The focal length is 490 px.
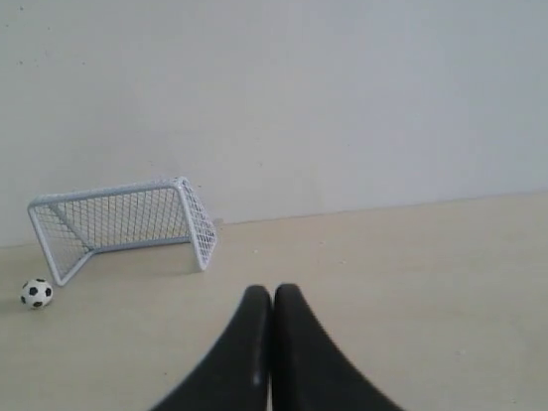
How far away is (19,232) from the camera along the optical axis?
79.1 centimetres

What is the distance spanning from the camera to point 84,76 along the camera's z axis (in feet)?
2.16

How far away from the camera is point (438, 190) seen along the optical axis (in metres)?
0.67

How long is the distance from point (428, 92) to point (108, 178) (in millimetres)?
463

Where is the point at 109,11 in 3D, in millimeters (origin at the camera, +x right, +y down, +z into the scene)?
(-207, -245, 615)

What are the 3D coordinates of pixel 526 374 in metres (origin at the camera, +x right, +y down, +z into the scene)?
(0.195, 0.131, 0.385)

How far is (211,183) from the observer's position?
27.79 inches

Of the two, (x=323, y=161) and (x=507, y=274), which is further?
(x=323, y=161)

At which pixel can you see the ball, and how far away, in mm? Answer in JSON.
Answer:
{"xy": [36, 293], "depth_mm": 613}

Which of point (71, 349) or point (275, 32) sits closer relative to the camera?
point (71, 349)

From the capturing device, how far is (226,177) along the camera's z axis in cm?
69.9

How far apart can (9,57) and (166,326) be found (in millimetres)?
427

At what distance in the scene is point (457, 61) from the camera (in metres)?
0.59

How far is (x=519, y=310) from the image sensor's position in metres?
0.45

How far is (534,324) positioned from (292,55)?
39.8 centimetres

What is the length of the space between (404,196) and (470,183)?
0.282 ft

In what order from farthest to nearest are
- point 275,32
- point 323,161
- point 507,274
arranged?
point 323,161 → point 275,32 → point 507,274

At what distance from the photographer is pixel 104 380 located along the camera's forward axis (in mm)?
474
